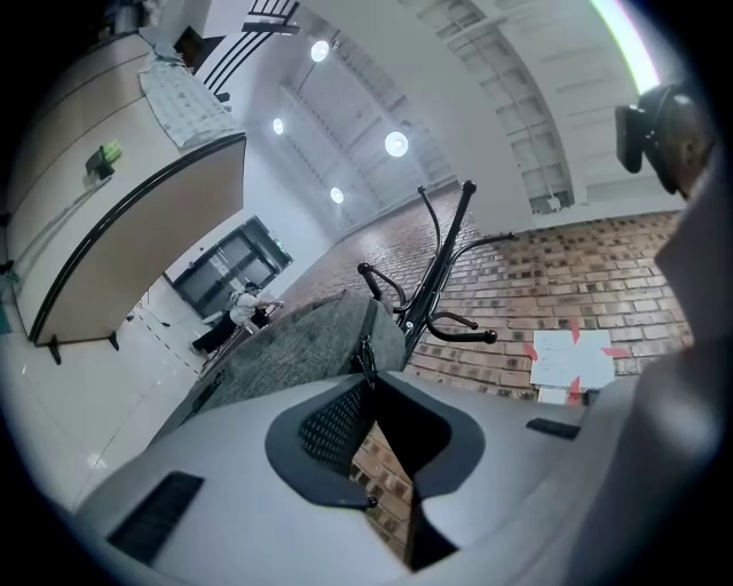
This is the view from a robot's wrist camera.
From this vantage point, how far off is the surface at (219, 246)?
About 3.6 m from the camera.
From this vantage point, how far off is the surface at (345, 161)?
About 4.2 m from the camera.
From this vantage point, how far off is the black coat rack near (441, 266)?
About 0.3 m from the camera.
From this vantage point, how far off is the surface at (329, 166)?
About 4.5 m from the camera.
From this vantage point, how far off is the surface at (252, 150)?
About 3.7 m from the camera.
